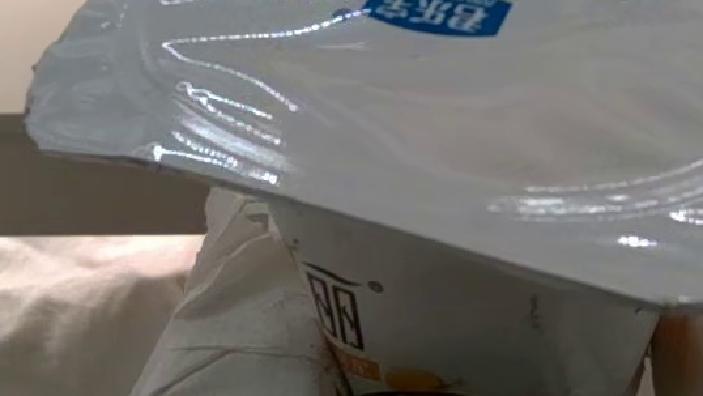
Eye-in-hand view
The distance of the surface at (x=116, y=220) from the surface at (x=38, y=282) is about 311 millimetres.
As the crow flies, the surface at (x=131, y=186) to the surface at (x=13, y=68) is 103 millimetres.
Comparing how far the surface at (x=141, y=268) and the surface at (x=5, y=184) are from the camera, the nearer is the surface at (x=5, y=184).
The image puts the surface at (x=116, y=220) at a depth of 550 millimetres.
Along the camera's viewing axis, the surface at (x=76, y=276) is 811 millimetres out.
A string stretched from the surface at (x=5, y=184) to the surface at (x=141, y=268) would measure 266 millimetres.
